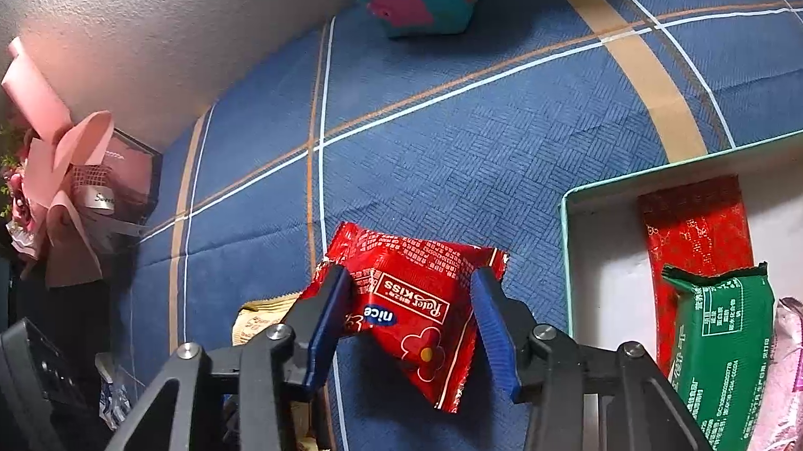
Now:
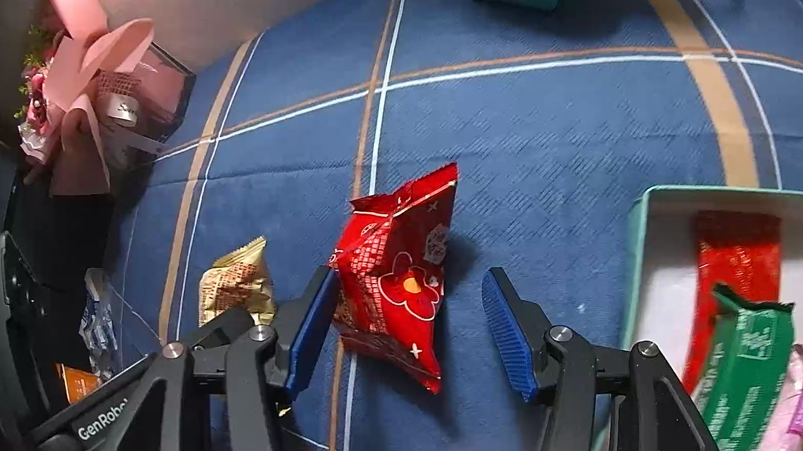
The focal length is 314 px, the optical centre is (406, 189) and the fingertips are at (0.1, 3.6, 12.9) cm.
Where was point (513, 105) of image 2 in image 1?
[437, 136]
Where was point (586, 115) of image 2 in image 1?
[508, 129]
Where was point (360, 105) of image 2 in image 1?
[303, 165]
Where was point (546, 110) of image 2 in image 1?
[468, 134]
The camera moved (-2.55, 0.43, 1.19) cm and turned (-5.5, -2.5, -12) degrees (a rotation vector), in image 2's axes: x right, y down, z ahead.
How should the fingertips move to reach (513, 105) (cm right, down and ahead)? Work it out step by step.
Same point in image 1: (437, 136)
Lens distortion: too large to triangulate
Depth by eye ≈ 15.6 cm
Right of the camera ≈ 5.7 cm
Down from the camera ≈ -4.5 cm
Offset = (right, down, depth) − fingertips = (5.7, -4.5, 15.6) − (0.1, 3.6, 12.9) = (5.6, -8.1, 2.7) cm
Would closing now pinch that exact spot? no
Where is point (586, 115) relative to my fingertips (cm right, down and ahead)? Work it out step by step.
Same point in image 1: (508, 129)
Lens distortion: too large to triangulate
Depth by eye ≈ 13.7 cm
Right of the camera ≈ 9.1 cm
Down from the camera ≈ -3.7 cm
Offset = (right, down, depth) − fingertips = (9.1, -3.7, 13.7) − (0.1, 3.6, 12.9) = (9.0, -7.3, 0.8) cm
Would closing now pinch that exact spot? no
